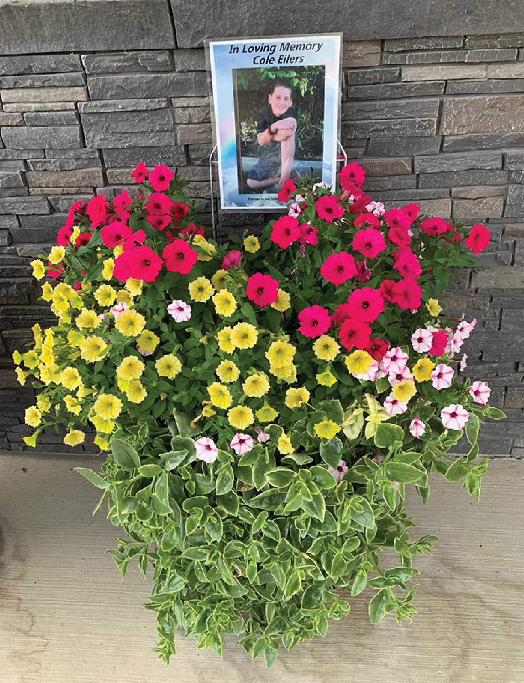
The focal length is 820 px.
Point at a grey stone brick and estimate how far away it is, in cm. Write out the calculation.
Pixel: (450, 56)
Edge pixels: (382, 60), (516, 55)
Apparent size = sqrt((516 - 382)**2 + (60 - 55)**2) = 134 px
Physical size ~ 23.1 cm
Distance = focal length * physical size / apparent size = 820 * 23.1 / 134 = 141.4 cm
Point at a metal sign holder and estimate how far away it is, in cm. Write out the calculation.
Pixel: (213, 191)
Edge pixels: (211, 193), (344, 149)
Apparent size = sqrt((344 - 211)**2 + (193 - 149)**2) = 140 px
Physical size ~ 26.0 cm
Distance = focal length * physical size / apparent size = 820 * 26.0 / 140 = 152.3 cm
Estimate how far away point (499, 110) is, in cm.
146.4
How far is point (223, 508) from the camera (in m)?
1.31
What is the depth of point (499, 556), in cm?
161.5
